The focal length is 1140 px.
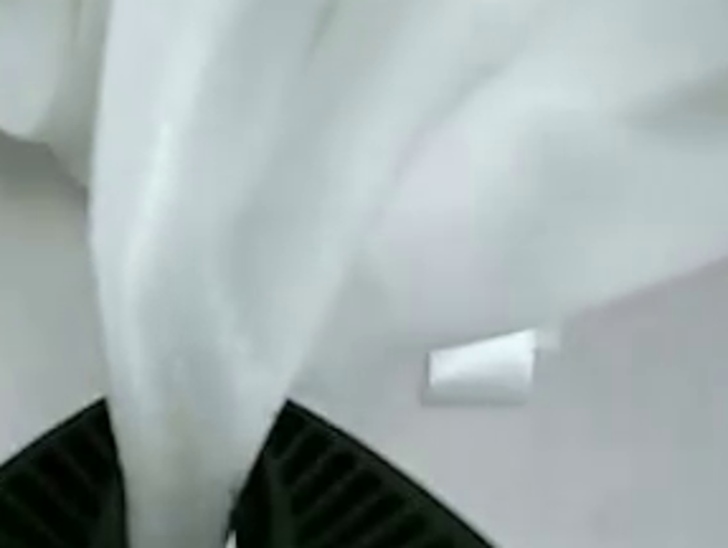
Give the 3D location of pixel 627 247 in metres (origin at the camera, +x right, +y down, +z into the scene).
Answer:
(0.038, -0.004, 0.170)

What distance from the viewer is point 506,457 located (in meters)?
0.193

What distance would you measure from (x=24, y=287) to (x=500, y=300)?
76 millimetres

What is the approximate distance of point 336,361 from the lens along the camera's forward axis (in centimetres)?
17.5

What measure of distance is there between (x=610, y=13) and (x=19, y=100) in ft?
0.287

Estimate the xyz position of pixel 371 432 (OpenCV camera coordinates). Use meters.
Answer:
(0.001, 0.026, 0.191)

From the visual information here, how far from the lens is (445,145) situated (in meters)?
0.159

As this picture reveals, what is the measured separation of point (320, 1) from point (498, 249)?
4.4cm

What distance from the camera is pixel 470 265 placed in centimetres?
16.6

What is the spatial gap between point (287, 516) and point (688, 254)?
3.39 inches

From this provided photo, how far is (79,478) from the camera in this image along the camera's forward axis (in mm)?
113

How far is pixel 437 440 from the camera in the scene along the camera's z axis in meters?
0.192

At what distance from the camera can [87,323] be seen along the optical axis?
184 mm

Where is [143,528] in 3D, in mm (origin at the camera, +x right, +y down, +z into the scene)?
(-24, 28, 123)

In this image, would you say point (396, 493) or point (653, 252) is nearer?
point (396, 493)

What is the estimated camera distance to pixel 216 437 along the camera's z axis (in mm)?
127

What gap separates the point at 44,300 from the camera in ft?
0.600

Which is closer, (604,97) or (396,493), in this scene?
(396,493)

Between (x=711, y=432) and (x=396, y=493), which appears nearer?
(x=396, y=493)

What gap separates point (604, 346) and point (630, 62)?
0.047 meters

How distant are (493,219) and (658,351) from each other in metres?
0.041
